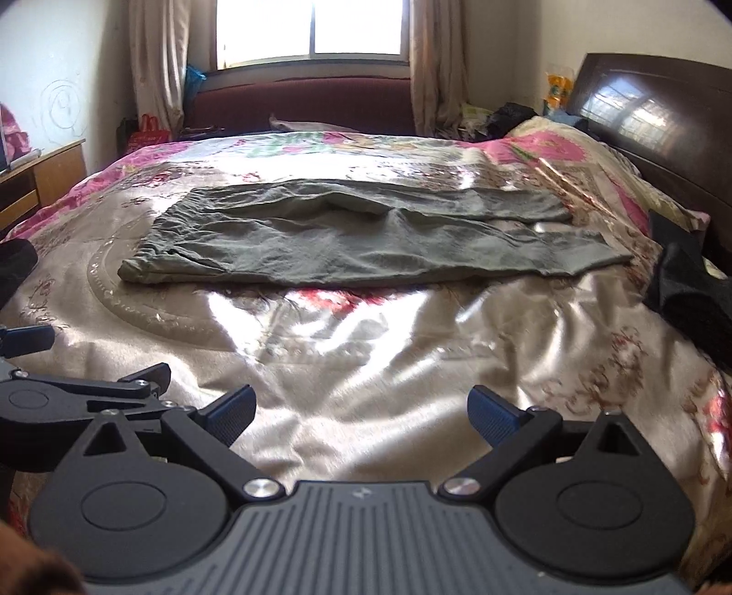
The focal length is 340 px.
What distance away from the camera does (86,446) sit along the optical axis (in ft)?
0.181

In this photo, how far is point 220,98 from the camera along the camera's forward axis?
6.138 feet

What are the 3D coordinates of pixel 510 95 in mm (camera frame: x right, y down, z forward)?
(1069, -1512, 1920)

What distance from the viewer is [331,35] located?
1888 millimetres

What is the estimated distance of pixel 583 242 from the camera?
44.5cm

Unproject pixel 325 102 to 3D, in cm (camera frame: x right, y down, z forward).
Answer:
(-23.2, -133.8, 193.2)

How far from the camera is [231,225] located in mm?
409

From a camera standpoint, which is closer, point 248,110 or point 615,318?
point 615,318

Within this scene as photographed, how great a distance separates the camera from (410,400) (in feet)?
0.668

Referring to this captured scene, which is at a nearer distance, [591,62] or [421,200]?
[421,200]

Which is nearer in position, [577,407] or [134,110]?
[577,407]

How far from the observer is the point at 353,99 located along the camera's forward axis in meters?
1.925

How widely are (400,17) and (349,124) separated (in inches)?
40.08

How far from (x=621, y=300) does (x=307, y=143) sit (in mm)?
1032

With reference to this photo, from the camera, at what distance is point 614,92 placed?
0.859 m

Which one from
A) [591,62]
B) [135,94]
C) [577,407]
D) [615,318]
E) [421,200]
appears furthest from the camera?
[135,94]

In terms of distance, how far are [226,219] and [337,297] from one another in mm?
252

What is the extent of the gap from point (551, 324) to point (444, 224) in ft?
0.701

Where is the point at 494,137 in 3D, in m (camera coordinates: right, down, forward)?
(0.659, -0.836, 1.440)

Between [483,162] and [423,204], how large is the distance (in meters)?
0.457

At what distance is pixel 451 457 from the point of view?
0.569 ft

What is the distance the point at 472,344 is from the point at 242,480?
0.731 feet

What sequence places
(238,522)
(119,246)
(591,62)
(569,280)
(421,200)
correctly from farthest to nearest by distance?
1. (591,62)
2. (421,200)
3. (119,246)
4. (569,280)
5. (238,522)
